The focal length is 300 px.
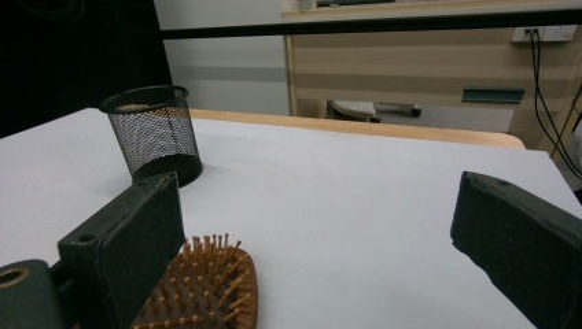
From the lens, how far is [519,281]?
0.07 metres

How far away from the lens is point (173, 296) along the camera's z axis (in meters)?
0.20

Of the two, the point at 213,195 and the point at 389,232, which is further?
the point at 213,195

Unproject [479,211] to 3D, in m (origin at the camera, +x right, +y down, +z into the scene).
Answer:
(0.053, 0.014, 0.084)

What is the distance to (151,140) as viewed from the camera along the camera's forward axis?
30.0 centimetres

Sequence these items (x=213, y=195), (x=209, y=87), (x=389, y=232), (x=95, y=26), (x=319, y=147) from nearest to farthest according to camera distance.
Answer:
(x=389, y=232) < (x=213, y=195) < (x=319, y=147) < (x=95, y=26) < (x=209, y=87)

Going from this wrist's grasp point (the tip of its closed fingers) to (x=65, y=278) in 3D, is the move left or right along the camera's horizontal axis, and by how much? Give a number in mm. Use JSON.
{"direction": "left", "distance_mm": 53}

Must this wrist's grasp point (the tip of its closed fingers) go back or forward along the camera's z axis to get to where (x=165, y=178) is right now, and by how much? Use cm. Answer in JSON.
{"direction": "back", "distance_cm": 2.8}

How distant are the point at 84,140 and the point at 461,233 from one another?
1.824 feet

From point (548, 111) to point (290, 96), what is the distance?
42.81 inches

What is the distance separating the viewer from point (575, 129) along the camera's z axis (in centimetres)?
113.5

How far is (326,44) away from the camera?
1.37 metres

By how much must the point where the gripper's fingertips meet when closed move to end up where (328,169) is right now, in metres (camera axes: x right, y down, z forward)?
(0.035, 0.000, 0.233)

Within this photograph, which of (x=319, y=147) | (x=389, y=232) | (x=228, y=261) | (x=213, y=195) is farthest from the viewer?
(x=319, y=147)

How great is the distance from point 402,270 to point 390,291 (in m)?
0.02

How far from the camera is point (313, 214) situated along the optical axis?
0.908 feet

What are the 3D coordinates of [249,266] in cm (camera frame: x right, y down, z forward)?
(-2.9, 7.2, 20.8)

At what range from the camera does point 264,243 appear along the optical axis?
0.25 m

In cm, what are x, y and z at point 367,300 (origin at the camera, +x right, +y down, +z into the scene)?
(5.0, 9.0, 19.5)

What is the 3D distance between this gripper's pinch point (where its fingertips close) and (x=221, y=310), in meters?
0.12

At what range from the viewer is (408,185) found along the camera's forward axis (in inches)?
12.02

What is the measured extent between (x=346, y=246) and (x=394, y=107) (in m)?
2.06

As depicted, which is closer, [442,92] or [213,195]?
[213,195]

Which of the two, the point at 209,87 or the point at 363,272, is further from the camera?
the point at 209,87

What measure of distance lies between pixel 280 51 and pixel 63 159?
1176 mm

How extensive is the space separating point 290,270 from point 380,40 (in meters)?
1.26

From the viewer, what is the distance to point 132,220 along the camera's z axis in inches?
2.63
